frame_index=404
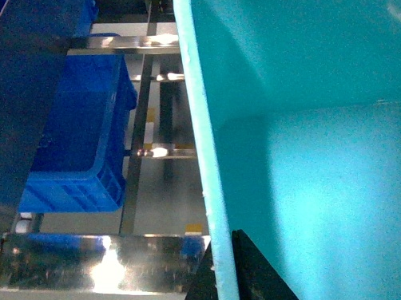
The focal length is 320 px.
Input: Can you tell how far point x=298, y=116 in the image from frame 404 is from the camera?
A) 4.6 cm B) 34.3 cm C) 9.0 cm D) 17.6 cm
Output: D) 17.6 cm
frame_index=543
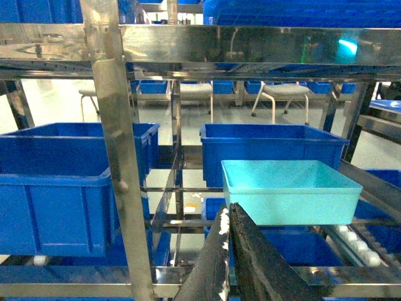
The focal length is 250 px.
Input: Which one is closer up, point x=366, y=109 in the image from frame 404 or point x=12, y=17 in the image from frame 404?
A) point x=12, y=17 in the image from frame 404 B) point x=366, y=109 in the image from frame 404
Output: B) point x=366, y=109 in the image from frame 404
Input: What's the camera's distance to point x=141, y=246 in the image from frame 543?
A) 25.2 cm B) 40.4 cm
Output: B) 40.4 cm
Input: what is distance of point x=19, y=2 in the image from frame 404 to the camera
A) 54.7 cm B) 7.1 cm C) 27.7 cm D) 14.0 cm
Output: C) 27.7 cm
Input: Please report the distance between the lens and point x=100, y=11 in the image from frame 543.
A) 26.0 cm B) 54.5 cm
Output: A) 26.0 cm
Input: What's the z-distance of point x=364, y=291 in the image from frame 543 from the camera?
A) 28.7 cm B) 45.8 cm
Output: B) 45.8 cm
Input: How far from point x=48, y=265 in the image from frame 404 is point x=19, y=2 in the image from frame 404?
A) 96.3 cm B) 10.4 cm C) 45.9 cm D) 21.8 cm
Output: D) 21.8 cm
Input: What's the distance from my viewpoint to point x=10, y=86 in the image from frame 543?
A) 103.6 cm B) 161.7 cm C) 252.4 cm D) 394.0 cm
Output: A) 103.6 cm
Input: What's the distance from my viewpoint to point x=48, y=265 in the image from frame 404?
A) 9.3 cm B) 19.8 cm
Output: B) 19.8 cm
